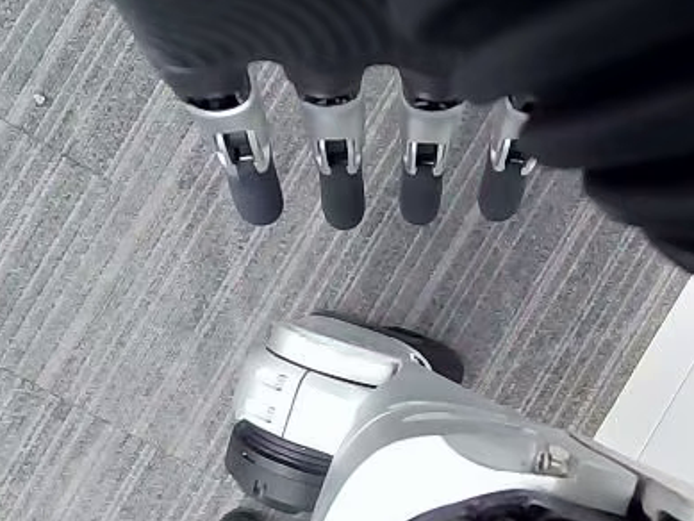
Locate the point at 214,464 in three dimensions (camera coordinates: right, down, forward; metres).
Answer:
(-0.134, 0.214, 0.593)

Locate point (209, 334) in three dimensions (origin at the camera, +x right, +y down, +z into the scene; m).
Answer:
(-0.137, 0.076, 0.584)

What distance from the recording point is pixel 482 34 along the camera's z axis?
6.8cm

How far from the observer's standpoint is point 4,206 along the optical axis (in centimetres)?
58.7

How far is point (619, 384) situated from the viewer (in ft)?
1.848

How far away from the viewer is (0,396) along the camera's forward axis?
59.8 centimetres

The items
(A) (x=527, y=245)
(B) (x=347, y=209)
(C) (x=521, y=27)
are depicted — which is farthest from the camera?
(A) (x=527, y=245)

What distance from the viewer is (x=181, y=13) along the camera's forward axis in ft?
0.282

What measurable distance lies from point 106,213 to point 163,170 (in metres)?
0.070

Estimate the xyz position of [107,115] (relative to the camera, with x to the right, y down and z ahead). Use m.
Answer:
(-0.228, -0.142, 0.576)

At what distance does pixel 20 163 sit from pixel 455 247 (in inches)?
17.11

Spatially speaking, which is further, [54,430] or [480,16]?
[54,430]

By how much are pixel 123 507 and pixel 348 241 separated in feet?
1.177

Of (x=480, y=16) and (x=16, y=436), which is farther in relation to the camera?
(x=16, y=436)

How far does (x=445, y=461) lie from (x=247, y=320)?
1.533ft

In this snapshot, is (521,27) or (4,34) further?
(4,34)

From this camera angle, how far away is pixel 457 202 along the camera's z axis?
0.562m

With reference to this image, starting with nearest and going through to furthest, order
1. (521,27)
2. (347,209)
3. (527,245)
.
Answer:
1. (521,27)
2. (347,209)
3. (527,245)

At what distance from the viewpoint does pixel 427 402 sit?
8.09 inches

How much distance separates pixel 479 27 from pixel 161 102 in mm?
558

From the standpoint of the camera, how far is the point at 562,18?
5.8cm

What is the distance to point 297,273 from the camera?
576mm

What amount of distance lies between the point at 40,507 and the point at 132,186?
34.0 cm
